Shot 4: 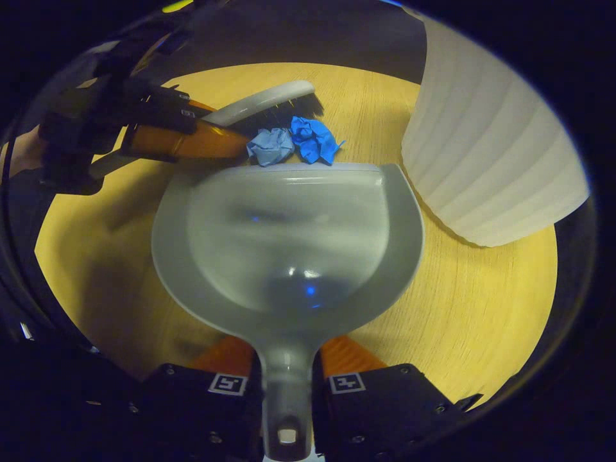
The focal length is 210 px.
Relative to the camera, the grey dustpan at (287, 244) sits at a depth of 162 mm.
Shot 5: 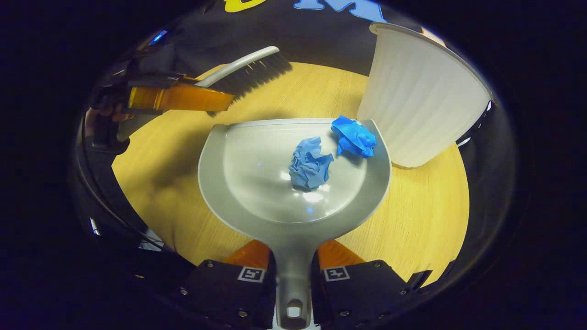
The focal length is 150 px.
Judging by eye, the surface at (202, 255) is 149 mm from the camera.
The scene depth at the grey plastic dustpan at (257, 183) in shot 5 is 166 mm.
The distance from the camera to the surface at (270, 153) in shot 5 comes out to 176 mm.
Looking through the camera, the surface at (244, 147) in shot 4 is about 184 mm away.
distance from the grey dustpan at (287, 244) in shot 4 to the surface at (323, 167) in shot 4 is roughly 87 mm
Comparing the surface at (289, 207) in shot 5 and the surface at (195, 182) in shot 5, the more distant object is the surface at (195, 182) in shot 5.
